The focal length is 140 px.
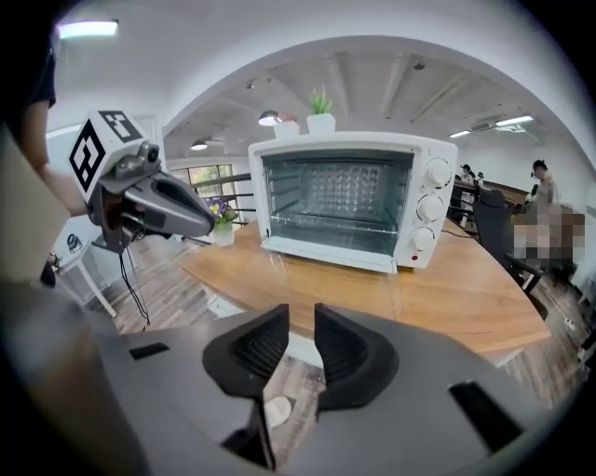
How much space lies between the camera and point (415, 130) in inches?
131.28

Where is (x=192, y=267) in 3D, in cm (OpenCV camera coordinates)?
(-29.6, 8.2, 31.8)

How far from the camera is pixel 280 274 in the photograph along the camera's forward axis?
11.75 inches

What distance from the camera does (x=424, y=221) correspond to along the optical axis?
20.9 centimetres

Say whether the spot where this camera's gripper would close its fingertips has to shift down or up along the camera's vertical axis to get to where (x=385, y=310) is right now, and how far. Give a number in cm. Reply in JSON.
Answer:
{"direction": "down", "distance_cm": 7.1}

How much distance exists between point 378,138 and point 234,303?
40.1 centimetres

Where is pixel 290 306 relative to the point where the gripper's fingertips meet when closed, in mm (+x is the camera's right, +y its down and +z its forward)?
(-14, 65, 118)

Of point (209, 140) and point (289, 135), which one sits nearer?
point (289, 135)

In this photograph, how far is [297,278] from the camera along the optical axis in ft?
0.94

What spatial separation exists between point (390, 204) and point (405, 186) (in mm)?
136

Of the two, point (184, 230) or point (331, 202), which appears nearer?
point (184, 230)

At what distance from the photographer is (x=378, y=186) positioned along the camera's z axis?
16.94 inches

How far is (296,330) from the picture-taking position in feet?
0.65

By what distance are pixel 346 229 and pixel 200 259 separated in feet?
1.31

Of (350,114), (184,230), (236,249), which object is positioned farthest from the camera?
(350,114)

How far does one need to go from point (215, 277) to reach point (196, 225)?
0.686 ft

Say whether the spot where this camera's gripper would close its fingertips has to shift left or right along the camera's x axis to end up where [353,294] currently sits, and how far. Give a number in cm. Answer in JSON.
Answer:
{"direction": "right", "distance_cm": 10.1}

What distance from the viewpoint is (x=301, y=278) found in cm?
28.5

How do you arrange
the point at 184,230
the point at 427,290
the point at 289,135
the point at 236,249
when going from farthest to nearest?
the point at 236,249, the point at 289,135, the point at 427,290, the point at 184,230

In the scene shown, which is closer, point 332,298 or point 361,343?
point 361,343

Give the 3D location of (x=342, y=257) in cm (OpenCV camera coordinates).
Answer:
(8.8, 4.7, 30.3)

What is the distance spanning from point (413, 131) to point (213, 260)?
6281mm

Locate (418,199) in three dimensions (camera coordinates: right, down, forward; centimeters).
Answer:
(20.4, -6.6, 20.2)

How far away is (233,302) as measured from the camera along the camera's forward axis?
24.9 cm

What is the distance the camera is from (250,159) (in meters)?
0.29

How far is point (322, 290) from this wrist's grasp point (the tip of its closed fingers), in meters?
0.16

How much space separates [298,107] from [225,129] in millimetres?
2457
